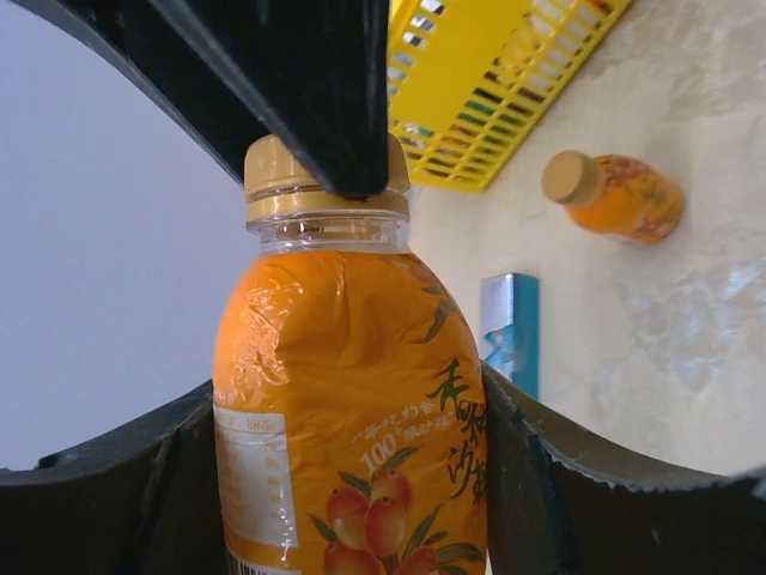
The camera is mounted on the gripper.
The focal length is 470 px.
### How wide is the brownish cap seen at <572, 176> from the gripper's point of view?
Best guess: 4 centimetres.

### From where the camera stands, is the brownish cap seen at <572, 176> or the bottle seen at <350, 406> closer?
The bottle, it seems.

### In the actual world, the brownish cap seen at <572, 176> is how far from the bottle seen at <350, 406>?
Roughly 31 centimetres in a straight line.

